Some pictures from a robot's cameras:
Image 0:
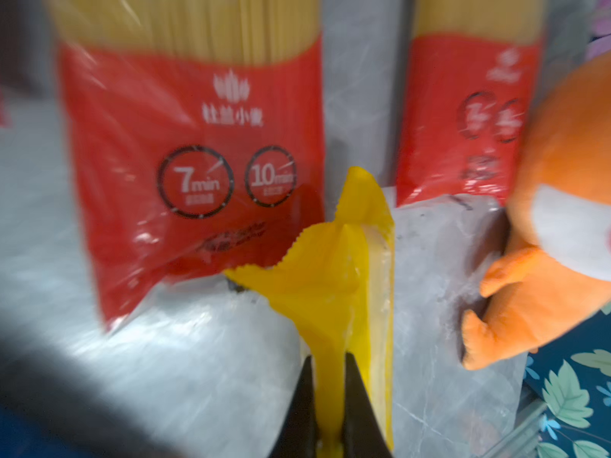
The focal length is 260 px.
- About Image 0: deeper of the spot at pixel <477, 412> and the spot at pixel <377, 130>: The spot at pixel <477, 412>
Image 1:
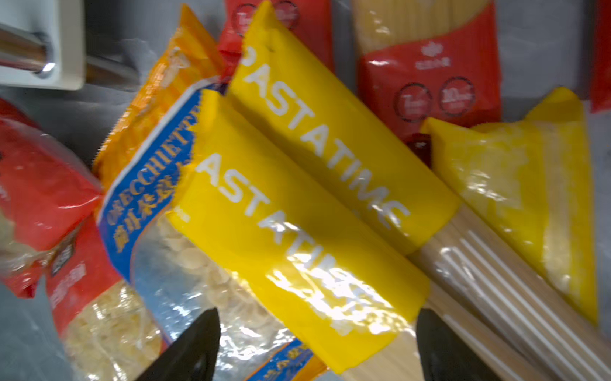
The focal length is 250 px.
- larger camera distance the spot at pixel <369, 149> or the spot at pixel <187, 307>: The spot at pixel <187, 307>
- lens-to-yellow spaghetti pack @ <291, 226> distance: 5.1 inches
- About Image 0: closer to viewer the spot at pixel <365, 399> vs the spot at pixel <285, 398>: The spot at pixel <365, 399>
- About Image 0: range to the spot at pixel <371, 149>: 5.3 inches
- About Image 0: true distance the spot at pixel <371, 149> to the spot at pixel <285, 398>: 5.6 inches
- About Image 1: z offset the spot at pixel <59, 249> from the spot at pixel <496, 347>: 5.6 inches
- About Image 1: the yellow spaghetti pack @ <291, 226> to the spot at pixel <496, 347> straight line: 4.4 inches
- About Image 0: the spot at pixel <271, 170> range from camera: 3.6 inches
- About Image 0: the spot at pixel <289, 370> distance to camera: 5.9 inches
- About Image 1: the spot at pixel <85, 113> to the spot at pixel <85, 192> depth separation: 2.1 inches
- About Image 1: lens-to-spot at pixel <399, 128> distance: 5.8 inches
